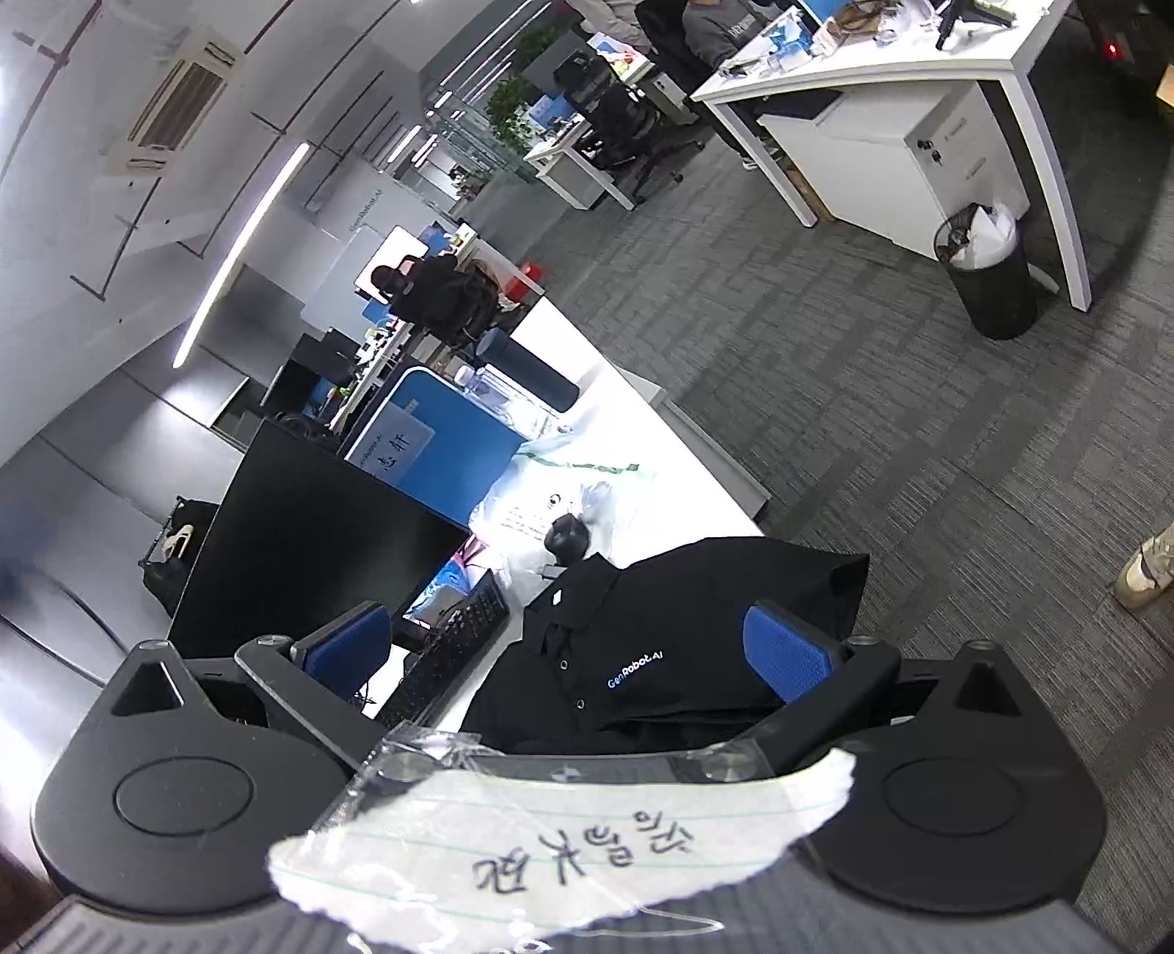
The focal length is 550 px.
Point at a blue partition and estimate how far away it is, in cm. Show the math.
Pixel: (434, 434)
Endpoints: (378, 406), (492, 486)
Apparent span = sqrt((492 - 378)^2 + (486 - 406)^2) = 139 px
True span: about 24.4 cm
Depth = focal length * true span / apparent span = 550 * 24.4 / 139 = 96.5 cm
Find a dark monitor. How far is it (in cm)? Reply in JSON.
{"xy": [309, 544], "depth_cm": 74.6}
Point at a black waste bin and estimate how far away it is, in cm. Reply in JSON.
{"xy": [991, 272], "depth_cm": 90.6}
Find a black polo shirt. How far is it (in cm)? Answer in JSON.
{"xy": [683, 632], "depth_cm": 53.3}
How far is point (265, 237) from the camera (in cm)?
460.9
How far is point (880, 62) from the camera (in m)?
0.770
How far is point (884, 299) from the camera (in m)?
1.432
